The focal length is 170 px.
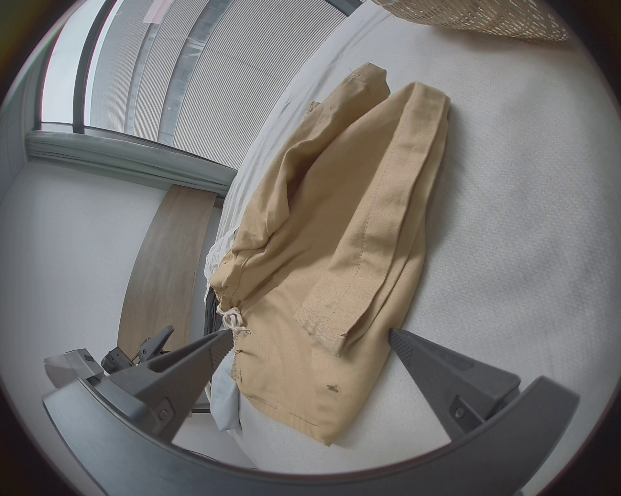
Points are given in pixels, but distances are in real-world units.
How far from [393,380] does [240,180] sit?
2.858ft

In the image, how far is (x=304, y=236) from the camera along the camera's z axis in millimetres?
156

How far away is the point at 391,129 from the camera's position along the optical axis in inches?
3.58

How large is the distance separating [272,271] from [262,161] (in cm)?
39.8

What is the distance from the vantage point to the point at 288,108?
0.422 metres

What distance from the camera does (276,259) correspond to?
18.5cm

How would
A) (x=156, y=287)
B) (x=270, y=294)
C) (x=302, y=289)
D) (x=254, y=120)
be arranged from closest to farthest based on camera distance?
(x=302, y=289), (x=270, y=294), (x=156, y=287), (x=254, y=120)

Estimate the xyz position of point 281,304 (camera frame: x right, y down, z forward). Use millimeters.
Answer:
(-33, 65, 187)

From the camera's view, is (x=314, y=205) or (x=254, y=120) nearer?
(x=314, y=205)

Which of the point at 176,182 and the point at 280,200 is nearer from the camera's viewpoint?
the point at 280,200

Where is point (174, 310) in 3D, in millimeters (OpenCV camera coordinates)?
(-726, 332, 716)

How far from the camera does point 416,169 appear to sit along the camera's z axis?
7.2cm

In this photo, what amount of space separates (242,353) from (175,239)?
39.51 inches

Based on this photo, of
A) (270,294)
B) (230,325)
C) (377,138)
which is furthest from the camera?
(230,325)

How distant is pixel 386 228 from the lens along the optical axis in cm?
8.3

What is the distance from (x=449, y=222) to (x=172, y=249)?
121.4 cm

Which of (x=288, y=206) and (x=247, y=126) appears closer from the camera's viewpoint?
(x=288, y=206)

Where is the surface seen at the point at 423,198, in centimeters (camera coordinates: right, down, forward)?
(6.0, -2.6, 7.6)

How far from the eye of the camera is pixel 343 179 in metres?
0.118

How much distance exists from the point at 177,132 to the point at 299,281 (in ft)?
4.791

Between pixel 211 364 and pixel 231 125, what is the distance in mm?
1343

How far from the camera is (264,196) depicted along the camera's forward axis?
143 millimetres

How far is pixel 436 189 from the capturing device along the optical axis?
0.083 metres
